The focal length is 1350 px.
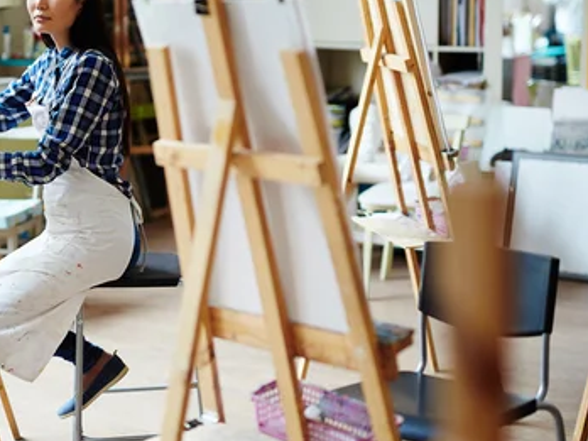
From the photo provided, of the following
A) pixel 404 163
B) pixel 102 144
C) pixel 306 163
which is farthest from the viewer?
pixel 404 163

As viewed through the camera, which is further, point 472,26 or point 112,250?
point 472,26

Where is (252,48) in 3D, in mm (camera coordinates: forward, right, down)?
(2133, -66, -273)

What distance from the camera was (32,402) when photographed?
4143 mm

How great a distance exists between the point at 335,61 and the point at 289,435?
4.73 m

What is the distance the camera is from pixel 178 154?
2.28 metres

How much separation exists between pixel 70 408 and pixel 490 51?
10.2ft

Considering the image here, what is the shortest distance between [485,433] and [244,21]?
1.45 m

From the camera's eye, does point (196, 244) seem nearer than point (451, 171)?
Yes

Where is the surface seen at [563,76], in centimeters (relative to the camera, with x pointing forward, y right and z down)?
(605, 119, -64)

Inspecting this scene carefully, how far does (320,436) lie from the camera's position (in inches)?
91.0

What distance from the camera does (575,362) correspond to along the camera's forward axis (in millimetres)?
4578

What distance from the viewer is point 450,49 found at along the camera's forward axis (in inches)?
245

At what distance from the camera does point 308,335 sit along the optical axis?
7.31ft

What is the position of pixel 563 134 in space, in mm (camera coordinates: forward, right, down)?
(5830, 1149, -368)

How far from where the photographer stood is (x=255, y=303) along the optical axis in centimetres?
232

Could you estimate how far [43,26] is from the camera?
337cm

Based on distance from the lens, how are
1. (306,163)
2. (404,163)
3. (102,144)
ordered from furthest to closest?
(404,163), (102,144), (306,163)

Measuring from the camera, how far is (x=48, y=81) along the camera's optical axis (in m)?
3.48

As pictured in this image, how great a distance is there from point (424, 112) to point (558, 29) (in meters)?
2.48

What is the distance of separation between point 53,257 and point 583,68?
129 inches

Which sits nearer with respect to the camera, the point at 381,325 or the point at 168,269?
the point at 381,325

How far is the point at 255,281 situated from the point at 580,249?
3558mm
